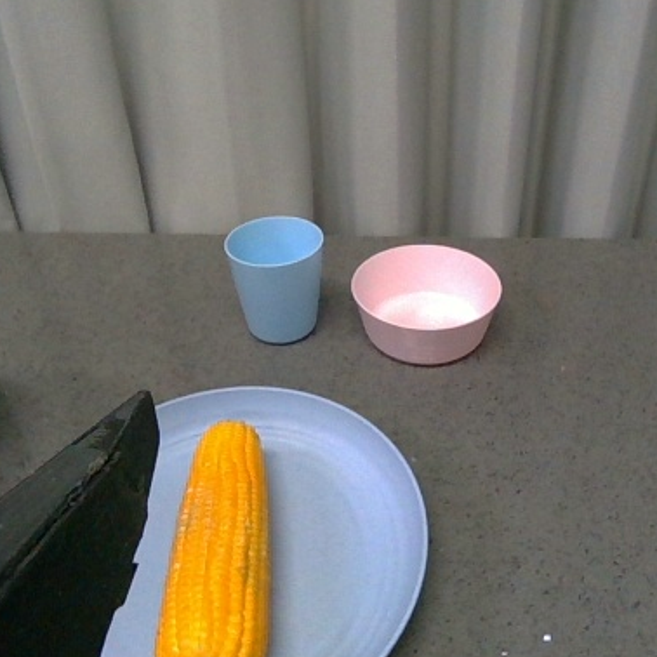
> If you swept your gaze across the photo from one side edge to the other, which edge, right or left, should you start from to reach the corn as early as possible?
left
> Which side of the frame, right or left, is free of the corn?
right
